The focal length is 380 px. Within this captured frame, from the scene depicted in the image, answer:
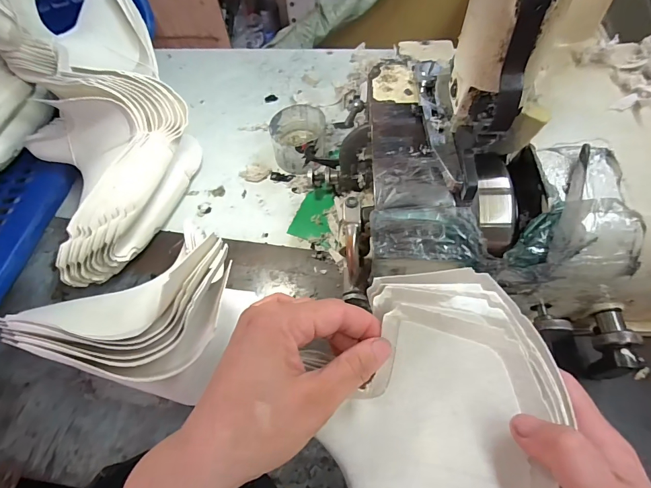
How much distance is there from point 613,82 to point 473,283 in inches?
9.98

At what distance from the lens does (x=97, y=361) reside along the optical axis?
28.3cm

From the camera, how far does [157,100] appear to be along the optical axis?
39.2 centimetres

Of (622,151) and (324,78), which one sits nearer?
(622,151)

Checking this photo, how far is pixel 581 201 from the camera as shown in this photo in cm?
27.2

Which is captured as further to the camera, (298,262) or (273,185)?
(273,185)

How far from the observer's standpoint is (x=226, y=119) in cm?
54.6

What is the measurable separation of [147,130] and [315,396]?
1.079ft

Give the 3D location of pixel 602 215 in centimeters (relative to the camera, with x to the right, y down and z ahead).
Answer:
(19.9, -2.0, 27.3)

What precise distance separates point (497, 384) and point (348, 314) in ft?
0.30

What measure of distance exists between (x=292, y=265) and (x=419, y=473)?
26.0cm

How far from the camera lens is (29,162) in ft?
1.61

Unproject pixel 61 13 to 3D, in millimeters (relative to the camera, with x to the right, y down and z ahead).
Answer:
(-432, -377, 624)

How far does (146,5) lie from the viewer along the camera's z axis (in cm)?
59.7

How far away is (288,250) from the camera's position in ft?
1.42

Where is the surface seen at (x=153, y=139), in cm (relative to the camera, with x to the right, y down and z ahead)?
(-17.6, -10.7, 39.0)

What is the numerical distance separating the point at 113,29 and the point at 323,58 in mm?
291

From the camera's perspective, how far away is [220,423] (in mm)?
174

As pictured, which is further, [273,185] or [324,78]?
[324,78]

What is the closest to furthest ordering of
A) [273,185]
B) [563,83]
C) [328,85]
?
[563,83] < [273,185] < [328,85]

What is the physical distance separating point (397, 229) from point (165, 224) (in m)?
0.29

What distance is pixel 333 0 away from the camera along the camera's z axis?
2.894ft

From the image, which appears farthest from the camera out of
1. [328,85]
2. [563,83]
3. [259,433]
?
[328,85]
